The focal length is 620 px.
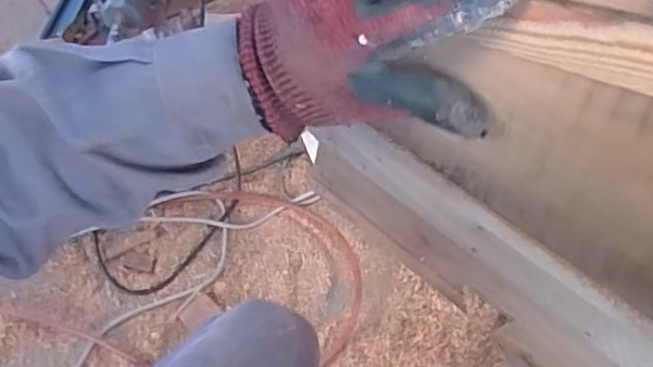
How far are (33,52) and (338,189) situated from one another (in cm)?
24.9

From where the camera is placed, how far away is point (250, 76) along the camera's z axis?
359mm

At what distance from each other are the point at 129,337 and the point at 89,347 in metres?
0.069

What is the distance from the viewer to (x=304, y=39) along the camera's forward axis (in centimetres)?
32.6

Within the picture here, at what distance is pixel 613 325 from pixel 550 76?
148 mm

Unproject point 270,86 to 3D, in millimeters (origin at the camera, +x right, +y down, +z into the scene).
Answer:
(-31, -54, 360)

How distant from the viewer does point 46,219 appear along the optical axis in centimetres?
36.5

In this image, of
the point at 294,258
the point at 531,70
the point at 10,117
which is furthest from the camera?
the point at 294,258

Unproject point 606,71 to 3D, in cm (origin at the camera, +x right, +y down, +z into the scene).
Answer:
(12.7, -5.0, 27.9)

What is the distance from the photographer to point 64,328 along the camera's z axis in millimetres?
1072

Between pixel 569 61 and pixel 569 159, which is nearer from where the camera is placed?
pixel 569 61

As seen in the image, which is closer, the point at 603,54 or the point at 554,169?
the point at 603,54

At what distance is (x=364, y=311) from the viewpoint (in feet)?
3.436

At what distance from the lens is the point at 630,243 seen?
31.6cm

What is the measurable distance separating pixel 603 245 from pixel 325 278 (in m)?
0.791

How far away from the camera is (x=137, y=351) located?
3.398ft

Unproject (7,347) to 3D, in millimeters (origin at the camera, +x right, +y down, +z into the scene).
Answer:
(-546, 285, 1056)

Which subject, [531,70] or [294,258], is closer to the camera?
[531,70]

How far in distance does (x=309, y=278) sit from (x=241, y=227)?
17.0 cm

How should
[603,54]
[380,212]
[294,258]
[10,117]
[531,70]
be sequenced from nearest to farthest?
[603,54]
[531,70]
[10,117]
[380,212]
[294,258]

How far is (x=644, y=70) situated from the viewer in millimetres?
265

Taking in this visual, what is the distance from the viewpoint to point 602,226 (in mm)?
325

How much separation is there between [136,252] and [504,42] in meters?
0.965
